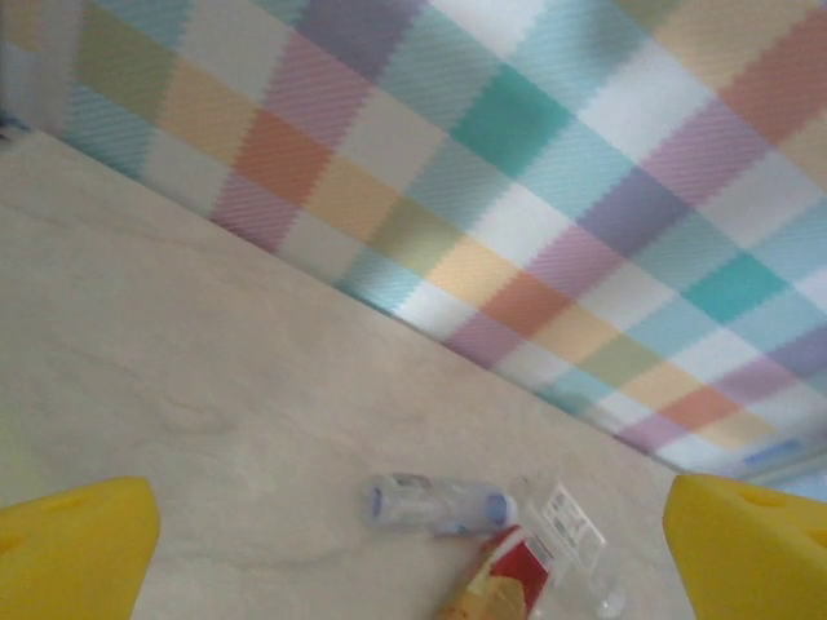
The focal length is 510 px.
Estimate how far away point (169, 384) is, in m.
0.473
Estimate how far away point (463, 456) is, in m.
0.623
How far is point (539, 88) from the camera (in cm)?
47.4
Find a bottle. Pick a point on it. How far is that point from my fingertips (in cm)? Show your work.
Where the fingertips would meet: pixel (410, 503), depth ≈ 9.3 cm
Bottle: pixel (446, 506), depth ≈ 50.8 cm
Forward = object depth - fingertip depth = 50.8 - 9.3 = 41.5 cm
Right of the fingertips ≈ 4.0 cm
Down from the fingertips ≈ 16.1 cm
Straight-line distance = sqrt(forward^2 + right^2 + down^2) = sqrt(41.5^2 + 4.0^2 + 16.1^2) = 44.7 cm
